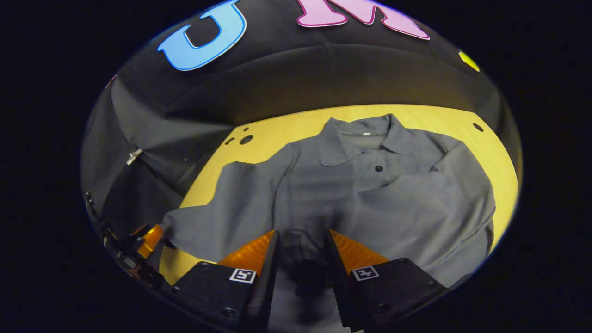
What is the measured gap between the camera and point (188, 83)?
296 millimetres

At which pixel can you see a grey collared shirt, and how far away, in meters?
[360, 185], 0.234 meters

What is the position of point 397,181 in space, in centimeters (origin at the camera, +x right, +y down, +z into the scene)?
(17.1, 2.0, 21.0)

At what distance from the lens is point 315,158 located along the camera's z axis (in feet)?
1.034

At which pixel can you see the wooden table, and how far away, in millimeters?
[277, 129], 463 millimeters

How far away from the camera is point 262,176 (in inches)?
12.23

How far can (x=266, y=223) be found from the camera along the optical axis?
0.231 meters

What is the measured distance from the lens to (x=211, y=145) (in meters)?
0.543

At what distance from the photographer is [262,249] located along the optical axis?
0.102 meters

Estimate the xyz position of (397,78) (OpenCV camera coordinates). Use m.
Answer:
(0.297, -0.305, 0.273)

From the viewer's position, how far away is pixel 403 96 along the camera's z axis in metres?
0.330

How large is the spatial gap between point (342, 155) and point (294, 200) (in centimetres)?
14.4

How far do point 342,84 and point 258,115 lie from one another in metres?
0.329

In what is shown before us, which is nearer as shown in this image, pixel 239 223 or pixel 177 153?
pixel 239 223

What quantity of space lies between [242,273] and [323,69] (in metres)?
0.460

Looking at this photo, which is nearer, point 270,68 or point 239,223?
point 239,223

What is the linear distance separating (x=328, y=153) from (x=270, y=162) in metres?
0.133

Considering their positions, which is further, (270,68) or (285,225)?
(270,68)

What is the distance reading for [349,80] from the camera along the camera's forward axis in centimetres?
33.1
